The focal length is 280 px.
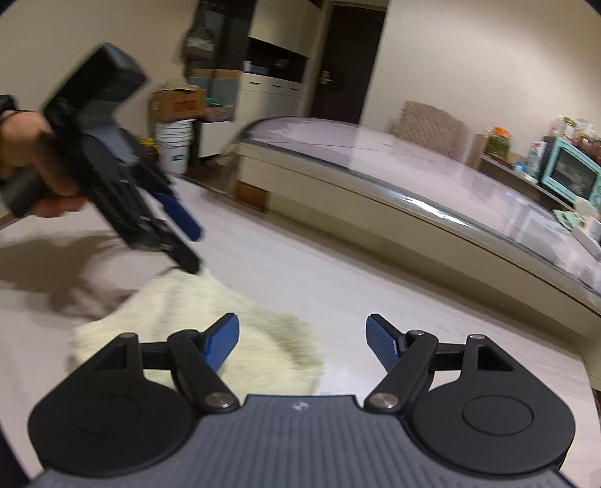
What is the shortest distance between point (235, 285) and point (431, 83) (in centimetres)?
176.8

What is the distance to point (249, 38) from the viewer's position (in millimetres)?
1968

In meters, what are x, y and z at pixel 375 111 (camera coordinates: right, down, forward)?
(0.492, -0.923, 1.637)

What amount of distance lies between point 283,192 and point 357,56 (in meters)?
3.312

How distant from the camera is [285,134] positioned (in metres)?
0.473

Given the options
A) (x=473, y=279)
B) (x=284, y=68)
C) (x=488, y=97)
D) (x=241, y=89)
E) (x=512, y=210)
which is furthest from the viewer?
(x=284, y=68)

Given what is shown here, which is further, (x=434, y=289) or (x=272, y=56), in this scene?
(x=272, y=56)

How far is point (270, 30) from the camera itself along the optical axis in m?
2.100

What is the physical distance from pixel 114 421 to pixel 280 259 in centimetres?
27.9

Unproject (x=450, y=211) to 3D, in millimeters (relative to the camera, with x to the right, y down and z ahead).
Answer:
(183, -48, 306)

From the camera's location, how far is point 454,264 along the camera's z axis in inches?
12.64

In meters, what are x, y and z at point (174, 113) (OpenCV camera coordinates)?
(-0.983, -1.068, 1.808)

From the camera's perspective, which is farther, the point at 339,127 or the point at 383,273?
the point at 339,127

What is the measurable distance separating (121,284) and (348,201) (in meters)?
0.280

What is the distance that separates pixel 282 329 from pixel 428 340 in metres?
0.141

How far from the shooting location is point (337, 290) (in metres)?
0.291

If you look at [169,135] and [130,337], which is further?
[169,135]

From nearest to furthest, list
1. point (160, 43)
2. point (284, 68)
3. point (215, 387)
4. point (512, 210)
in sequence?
point (215, 387)
point (512, 210)
point (160, 43)
point (284, 68)

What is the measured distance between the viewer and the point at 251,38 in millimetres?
2014

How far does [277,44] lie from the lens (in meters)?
2.308

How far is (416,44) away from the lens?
1302 millimetres

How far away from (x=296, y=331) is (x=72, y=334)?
0.189 m

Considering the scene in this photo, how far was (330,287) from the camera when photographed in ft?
0.962
